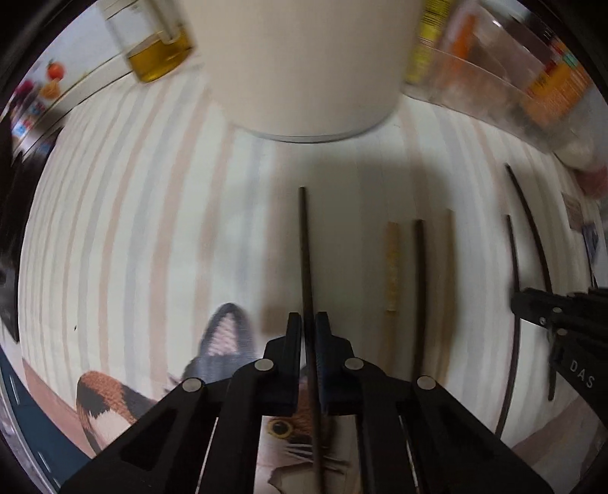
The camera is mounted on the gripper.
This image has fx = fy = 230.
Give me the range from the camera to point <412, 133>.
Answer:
15.5cm.
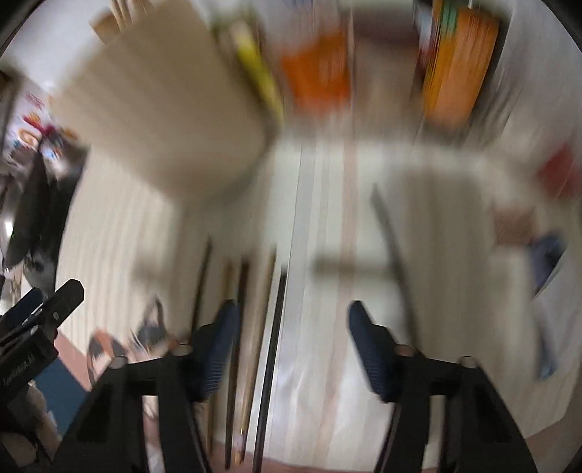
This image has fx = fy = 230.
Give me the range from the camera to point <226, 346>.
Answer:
8.9cm.
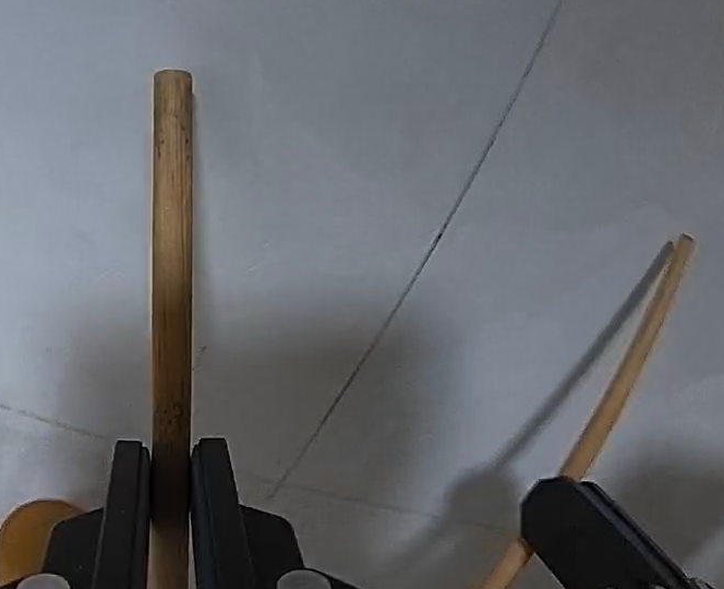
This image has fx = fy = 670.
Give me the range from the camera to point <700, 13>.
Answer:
13.3cm.
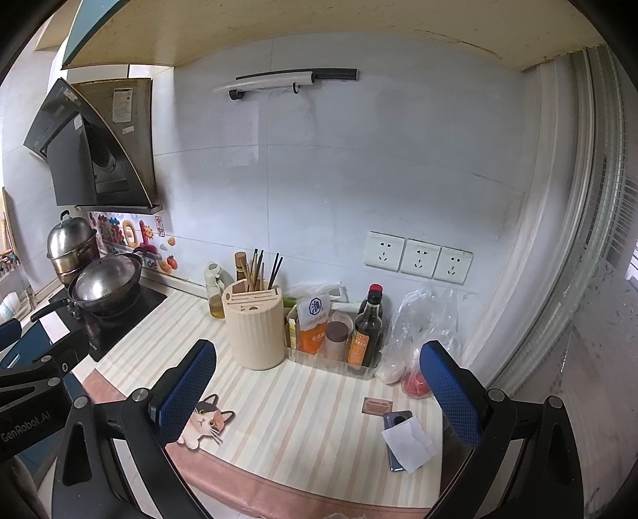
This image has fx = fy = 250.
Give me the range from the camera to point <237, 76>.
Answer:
45.0cm.
